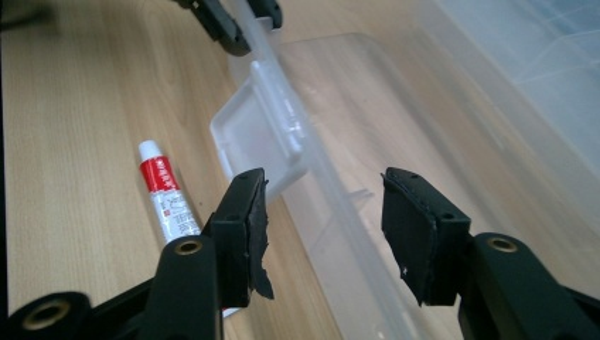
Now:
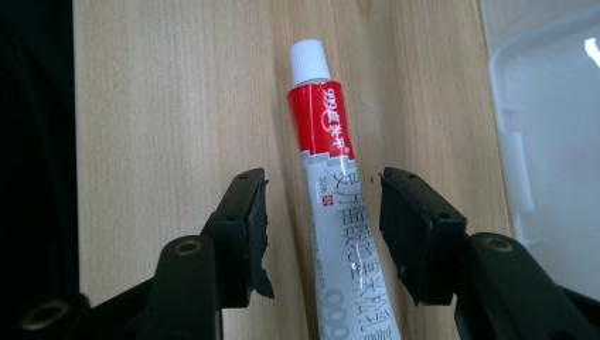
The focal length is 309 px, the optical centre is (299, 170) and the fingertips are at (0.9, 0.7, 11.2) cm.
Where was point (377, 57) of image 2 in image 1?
[193, 143]
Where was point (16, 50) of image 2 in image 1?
out of view
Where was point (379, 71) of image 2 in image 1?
[196, 149]
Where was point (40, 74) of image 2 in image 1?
out of view
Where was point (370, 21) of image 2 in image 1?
[187, 128]
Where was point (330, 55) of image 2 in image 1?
[166, 148]
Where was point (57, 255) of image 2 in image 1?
out of view
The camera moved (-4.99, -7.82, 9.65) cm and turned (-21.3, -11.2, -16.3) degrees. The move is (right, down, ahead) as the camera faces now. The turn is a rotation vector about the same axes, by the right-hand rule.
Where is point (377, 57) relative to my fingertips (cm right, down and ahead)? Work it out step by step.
Match in image 1: (193, 143)
Lens distortion: small
Corrected for the turn = (193, 143) rotated by (21.3, 11.2, 16.3) degrees = (278, -1)
Disparity in x = 278 - 377 = -99 px
Pixels from centre = 278 - 299 = -21 px
Depth = (focal length * move right - pixels from centre * move ahead) / disparity = (309 * (-4.99) - (-21) * 9.65) / (-99) = (-1541.91 - (-202.65)) / (-99) = -1339.26 / (-99) = 13.5 cm
Right of the camera = (x - centre x) * depth / focal length = (377 - 299) * 13.5 / 309 = 3.4 cm
Down from the camera = (y - centre y) * depth / focal length = (57 - 170) * 13.5 / 309 = -4.9 cm
From the fingertips = (right, down, depth) - fingertips = (3.4, -4.9, 13.5) - (0.9, 0.7, 11.2) = (2.5, -5.6, 2.3) cm
Is that point where the fingertips would close? no
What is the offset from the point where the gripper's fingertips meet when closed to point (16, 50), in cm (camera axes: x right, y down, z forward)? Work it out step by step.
Match in image 1: out of view, so can't triangulate
Depth by eye: about 16.4 cm
Right of the camera = (x - centre x) * depth / focal length = (16 - 299) * 16.4 / 309 = -15.0 cm
Down from the camera = (y - centre y) * depth / focal length = (50 - 170) * 16.4 / 309 = -6.4 cm
From the fingertips = (right, down, depth) - fingertips = (-15.0, -6.4, 16.4) - (0.9, 0.7, 11.2) = (-15.9, -7.1, 5.2) cm
Is that point where the fingertips would close? no
